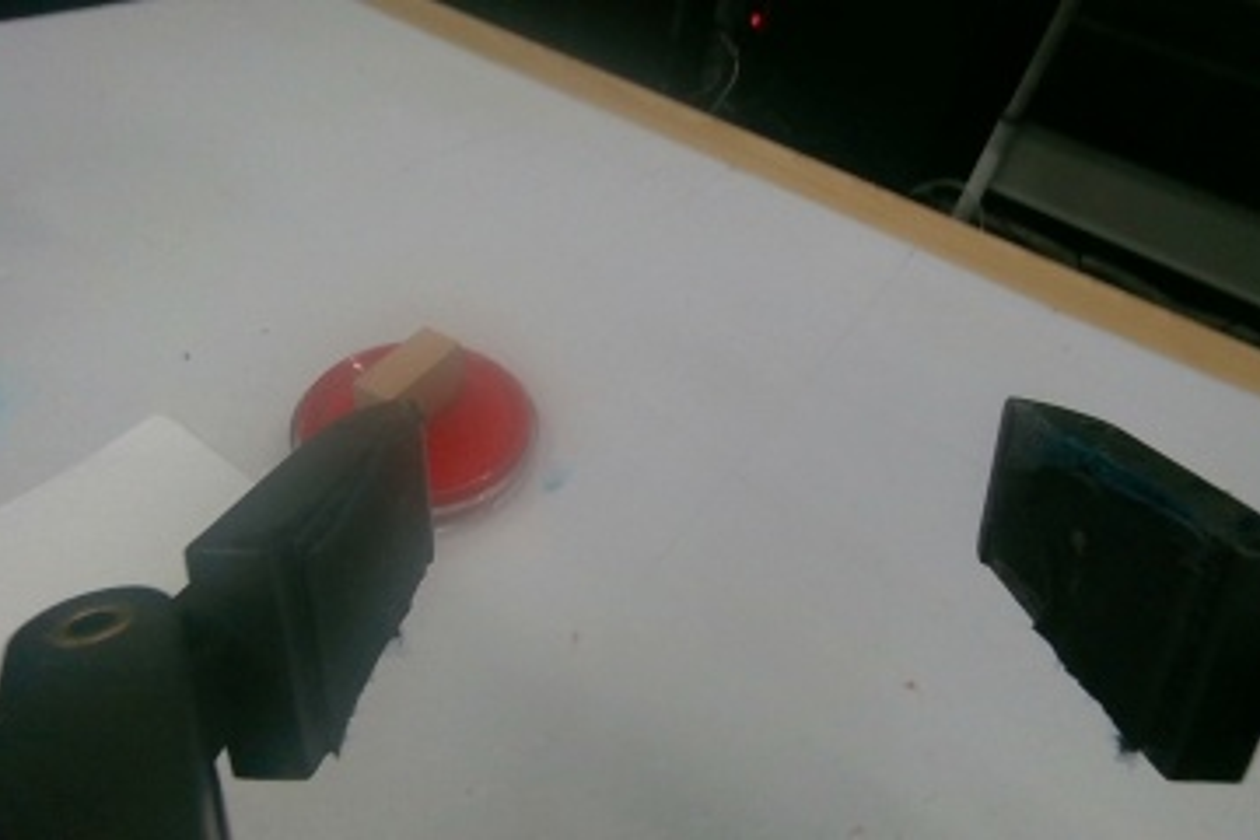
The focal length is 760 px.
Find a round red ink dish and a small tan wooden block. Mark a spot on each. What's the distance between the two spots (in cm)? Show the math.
Round red ink dish: at (481, 428), depth ~ 25.6 cm
Small tan wooden block: at (418, 372), depth ~ 23.7 cm
Difference in the image plane ~ 2.4 cm
Depth difference = 25.6 - 23.7 = 1.9 cm
Straight-line distance = sqrt(difference in the image plane**2 + depth difference**2) = sqrt(2.4**2 + 1.9**2) = 3.1 cm
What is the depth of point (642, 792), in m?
0.19
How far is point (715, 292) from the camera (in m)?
0.36
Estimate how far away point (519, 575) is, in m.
0.23
